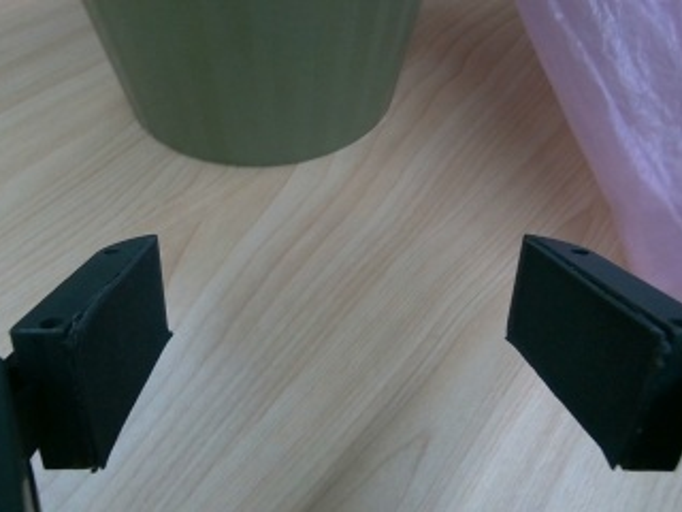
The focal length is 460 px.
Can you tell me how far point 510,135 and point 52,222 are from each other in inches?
9.66

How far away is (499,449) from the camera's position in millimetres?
169

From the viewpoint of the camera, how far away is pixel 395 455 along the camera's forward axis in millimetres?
164

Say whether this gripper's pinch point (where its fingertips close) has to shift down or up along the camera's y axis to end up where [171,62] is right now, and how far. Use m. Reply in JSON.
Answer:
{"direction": "up", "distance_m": 0.092}

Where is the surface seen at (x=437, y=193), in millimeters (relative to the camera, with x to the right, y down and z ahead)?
(48, -32, 239)

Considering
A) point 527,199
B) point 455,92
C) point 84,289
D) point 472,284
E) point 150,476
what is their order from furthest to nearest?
point 455,92 > point 527,199 > point 472,284 > point 150,476 > point 84,289

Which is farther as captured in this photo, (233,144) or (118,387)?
(233,144)

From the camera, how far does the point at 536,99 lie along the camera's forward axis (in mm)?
291

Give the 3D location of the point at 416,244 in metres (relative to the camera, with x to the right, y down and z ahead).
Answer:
(0.034, -0.005, 0.218)

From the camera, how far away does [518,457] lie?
0.168 m

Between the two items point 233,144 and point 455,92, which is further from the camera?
point 455,92

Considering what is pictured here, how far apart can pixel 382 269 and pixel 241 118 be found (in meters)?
0.097

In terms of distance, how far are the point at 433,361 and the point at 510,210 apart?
0.093 metres

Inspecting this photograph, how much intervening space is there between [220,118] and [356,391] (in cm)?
13.9

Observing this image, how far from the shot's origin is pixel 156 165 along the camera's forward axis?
23.6 cm

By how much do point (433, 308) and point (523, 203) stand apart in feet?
0.264

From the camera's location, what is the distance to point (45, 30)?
0.306 meters

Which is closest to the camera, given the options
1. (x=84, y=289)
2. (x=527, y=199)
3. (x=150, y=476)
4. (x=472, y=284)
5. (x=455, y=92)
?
(x=84, y=289)

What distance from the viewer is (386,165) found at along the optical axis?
0.813ft

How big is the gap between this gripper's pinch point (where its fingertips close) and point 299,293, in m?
0.086

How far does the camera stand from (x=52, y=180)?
22.5cm

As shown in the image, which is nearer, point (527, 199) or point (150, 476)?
point (150, 476)

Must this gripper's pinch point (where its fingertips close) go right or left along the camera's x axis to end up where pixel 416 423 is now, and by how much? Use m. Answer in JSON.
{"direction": "right", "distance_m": 0.028}

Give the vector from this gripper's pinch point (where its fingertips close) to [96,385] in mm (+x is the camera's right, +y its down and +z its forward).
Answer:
(-37, 12, -47)

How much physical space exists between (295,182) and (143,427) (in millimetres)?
133

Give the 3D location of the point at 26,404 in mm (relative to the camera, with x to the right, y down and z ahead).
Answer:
(-44, 21, 61)

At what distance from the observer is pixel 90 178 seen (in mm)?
227
